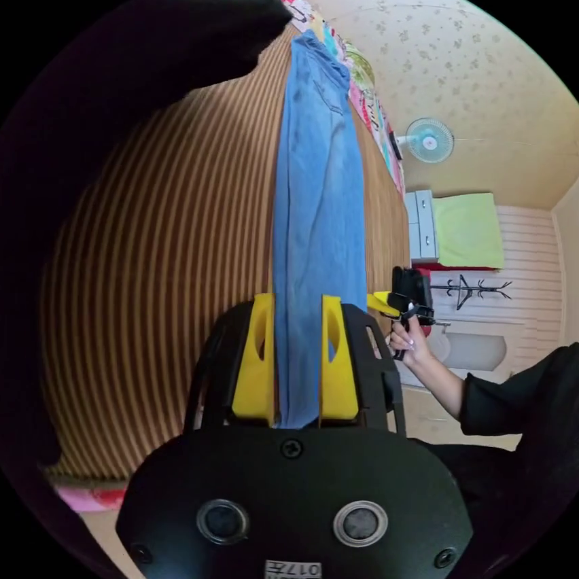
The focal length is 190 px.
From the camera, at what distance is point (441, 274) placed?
1936 millimetres

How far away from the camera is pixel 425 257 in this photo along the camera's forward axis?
1.78 metres

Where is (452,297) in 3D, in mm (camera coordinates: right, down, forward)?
(2032, 69, 1854)

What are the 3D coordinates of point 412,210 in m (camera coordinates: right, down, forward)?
(1.393, -0.934, 1.820)

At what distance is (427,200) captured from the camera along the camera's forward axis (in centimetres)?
169.7

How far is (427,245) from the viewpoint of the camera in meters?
1.75

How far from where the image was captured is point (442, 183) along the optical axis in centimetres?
151.4

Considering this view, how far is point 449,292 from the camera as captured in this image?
6.147 feet

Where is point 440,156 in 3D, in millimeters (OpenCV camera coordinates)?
(1042, -964, 888)

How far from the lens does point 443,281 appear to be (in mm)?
1926

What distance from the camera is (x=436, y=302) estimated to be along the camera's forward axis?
1.99m

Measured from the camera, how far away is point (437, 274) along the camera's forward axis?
1.97 m
